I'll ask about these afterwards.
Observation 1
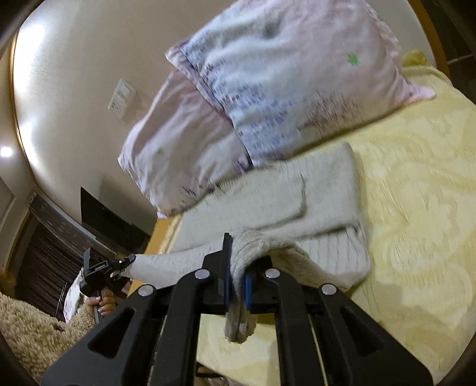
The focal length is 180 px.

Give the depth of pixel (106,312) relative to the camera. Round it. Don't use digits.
twenty-eight centimetres
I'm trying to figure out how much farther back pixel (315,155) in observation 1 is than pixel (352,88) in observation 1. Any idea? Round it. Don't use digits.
ten centimetres
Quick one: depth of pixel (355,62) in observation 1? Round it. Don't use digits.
twenty centimetres
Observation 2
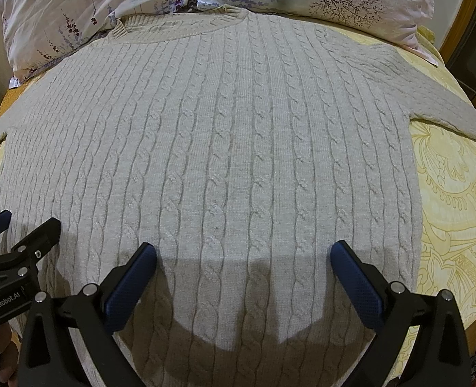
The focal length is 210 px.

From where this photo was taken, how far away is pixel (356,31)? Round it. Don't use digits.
twenty-two centimetres
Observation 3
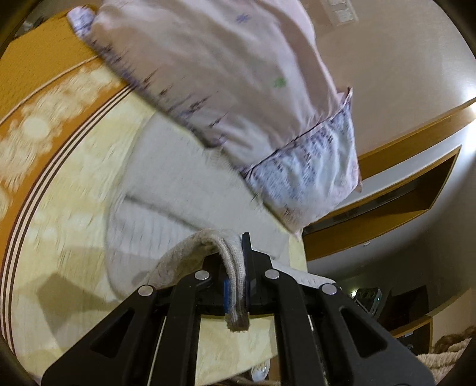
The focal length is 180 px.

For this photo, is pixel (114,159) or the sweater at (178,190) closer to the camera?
pixel (114,159)
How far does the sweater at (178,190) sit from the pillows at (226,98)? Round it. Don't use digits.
nineteen centimetres
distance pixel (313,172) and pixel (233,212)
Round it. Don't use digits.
twenty-eight centimetres
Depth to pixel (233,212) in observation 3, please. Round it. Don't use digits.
thirty-eight centimetres
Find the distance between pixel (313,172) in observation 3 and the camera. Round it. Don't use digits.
fifty centimetres
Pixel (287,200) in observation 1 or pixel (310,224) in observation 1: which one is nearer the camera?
pixel (310,224) in observation 1
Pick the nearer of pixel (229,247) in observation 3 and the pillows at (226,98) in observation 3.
pixel (229,247) in observation 3
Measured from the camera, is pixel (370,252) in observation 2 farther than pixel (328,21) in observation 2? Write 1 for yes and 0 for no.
0
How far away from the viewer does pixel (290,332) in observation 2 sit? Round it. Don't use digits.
ten centimetres
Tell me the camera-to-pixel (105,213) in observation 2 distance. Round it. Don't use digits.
twelve centimetres
